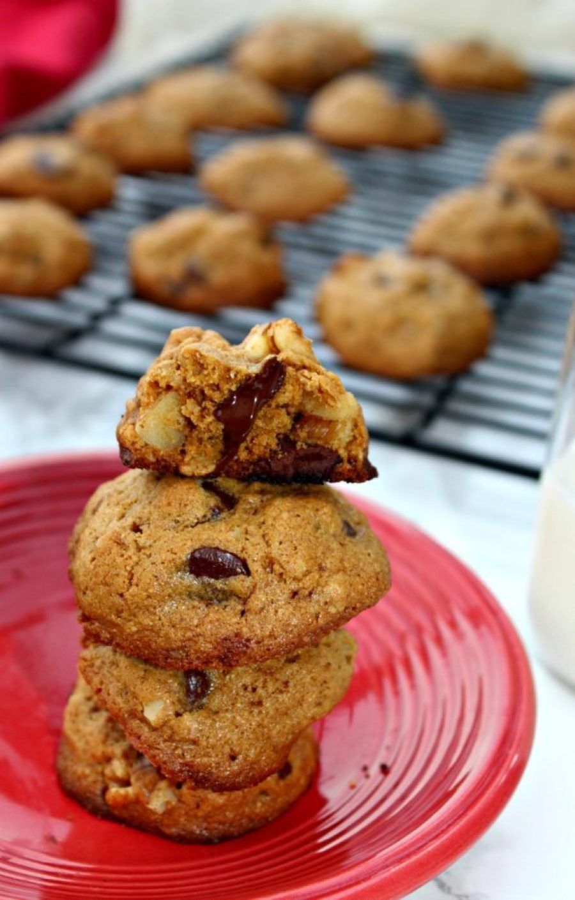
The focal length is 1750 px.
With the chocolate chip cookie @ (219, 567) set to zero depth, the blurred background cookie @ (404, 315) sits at 27 cm.
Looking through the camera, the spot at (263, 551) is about 35 cm away.
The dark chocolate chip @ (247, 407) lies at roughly 34 cm from the camera.
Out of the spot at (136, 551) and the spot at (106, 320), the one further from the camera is the spot at (106, 320).
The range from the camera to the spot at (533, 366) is 63 cm.
